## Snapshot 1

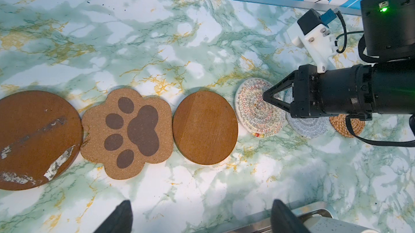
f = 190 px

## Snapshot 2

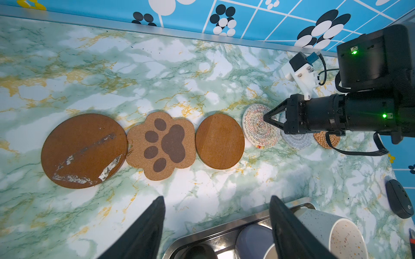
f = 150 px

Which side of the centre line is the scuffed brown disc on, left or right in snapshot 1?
left

